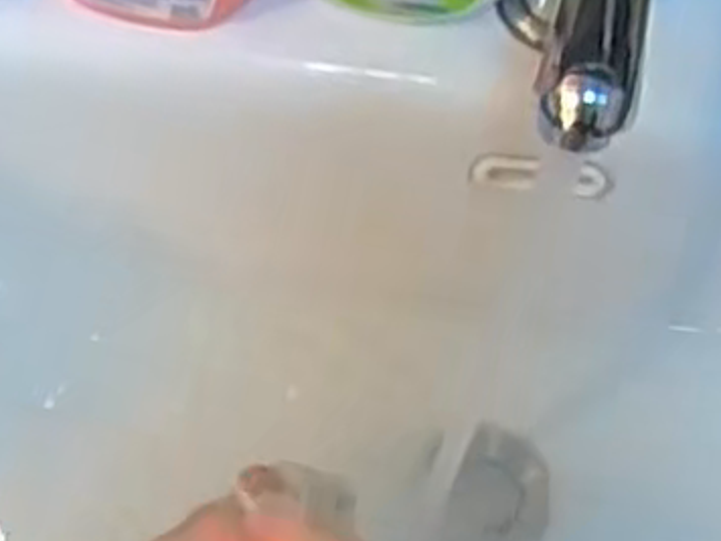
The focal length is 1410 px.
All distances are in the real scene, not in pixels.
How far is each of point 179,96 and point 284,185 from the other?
60 mm

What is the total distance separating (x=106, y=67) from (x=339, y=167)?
4.27 inches

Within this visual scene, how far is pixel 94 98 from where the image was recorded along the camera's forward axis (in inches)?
23.41

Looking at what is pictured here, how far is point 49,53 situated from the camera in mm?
584

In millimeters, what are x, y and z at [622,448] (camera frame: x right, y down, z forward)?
(117, 79, 638)

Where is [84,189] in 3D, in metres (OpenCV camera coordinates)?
(-0.119, -0.035, 0.602)

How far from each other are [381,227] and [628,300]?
11.4 cm

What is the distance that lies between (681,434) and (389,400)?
0.134m

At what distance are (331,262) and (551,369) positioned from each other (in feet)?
0.366

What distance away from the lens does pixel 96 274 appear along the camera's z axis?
0.608 metres

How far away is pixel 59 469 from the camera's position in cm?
60.5

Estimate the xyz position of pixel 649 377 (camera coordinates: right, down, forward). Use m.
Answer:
(0.129, 0.048, 0.640)

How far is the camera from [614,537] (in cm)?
63.2

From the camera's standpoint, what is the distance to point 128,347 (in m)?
0.613

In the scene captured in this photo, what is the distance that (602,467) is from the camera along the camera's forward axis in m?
0.636

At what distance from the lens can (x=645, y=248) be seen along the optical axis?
62.1 centimetres

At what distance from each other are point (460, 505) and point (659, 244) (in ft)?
0.468

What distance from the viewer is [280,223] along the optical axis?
614mm
